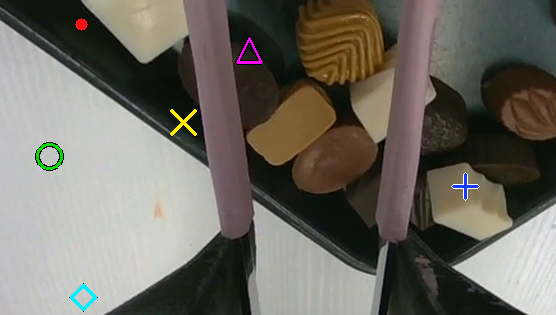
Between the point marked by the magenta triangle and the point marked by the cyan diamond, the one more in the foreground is the point marked by the magenta triangle.
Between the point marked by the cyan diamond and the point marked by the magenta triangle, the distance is 6.1 inches.
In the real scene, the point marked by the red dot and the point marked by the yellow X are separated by 1.7 inches, point to point.
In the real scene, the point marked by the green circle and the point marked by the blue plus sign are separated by 6.3 inches, point to point.
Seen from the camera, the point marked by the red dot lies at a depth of 6.9 inches.
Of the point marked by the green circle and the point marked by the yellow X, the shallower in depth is the point marked by the yellow X.
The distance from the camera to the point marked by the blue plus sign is 7.7 inches.
